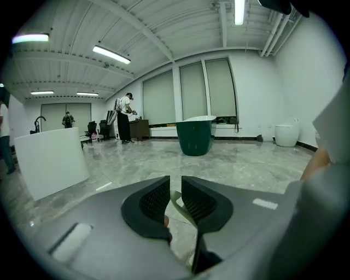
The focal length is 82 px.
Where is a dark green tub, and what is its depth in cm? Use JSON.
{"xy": [195, 137], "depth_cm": 107.7}
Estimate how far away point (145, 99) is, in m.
3.216
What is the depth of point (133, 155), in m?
1.341
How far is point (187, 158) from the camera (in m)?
1.157
